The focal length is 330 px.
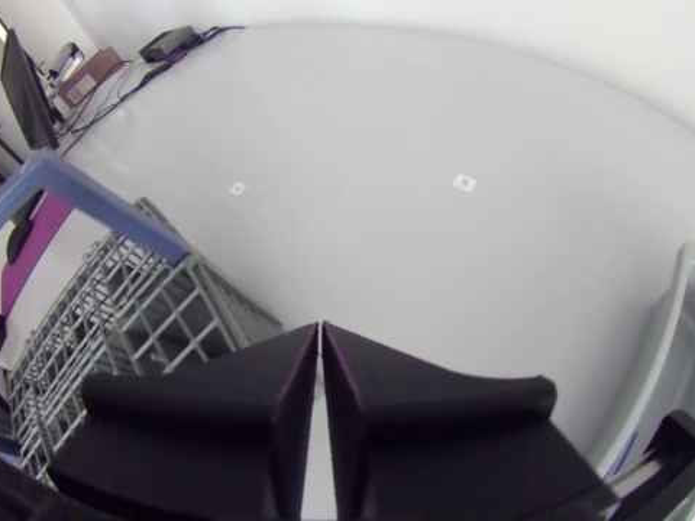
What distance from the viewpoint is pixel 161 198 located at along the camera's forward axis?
38.0 cm

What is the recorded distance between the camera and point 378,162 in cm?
30.6

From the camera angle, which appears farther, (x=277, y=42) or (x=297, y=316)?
(x=277, y=42)

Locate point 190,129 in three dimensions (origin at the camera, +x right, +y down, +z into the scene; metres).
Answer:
(-0.245, -0.205, 0.447)

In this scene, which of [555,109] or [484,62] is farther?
[484,62]

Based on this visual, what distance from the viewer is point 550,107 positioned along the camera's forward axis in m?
0.286

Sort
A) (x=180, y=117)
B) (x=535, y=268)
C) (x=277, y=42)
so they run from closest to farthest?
(x=535, y=268) → (x=180, y=117) → (x=277, y=42)

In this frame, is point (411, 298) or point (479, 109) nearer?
point (411, 298)

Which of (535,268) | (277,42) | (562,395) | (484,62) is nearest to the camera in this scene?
(562,395)

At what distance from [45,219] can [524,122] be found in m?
0.884

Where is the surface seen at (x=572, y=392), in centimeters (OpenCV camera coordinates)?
(15.4, 9.1, 17.3)

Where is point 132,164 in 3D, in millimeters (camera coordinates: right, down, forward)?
(-366, -162, 459)

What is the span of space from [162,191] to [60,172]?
338 mm

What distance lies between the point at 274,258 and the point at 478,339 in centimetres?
18.1

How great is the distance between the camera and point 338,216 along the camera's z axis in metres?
0.289

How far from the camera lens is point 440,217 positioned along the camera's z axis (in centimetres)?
26.2

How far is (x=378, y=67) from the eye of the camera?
391 millimetres

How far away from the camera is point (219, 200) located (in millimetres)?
343

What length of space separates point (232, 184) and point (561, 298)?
34.0cm

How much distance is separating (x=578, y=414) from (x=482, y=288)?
0.393ft

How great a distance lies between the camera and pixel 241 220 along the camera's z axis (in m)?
0.318

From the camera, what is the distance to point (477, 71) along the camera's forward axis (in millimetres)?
341

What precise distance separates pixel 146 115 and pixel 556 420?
0.794 metres
